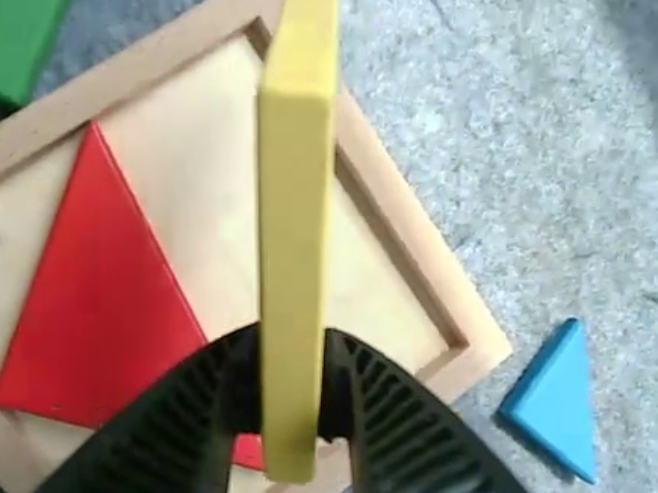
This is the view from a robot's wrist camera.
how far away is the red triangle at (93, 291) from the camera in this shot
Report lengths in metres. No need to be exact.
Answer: It's about 0.16 metres away.
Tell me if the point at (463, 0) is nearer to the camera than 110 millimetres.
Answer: No
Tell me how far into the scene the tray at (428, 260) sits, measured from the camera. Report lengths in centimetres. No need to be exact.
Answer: Roughly 18 centimetres.
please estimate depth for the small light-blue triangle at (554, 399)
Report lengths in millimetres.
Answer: The camera is 193 millimetres from the small light-blue triangle at (554, 399).
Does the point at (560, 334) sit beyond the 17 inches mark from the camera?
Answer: No
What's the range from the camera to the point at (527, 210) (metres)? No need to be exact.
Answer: The depth is 0.20 metres.
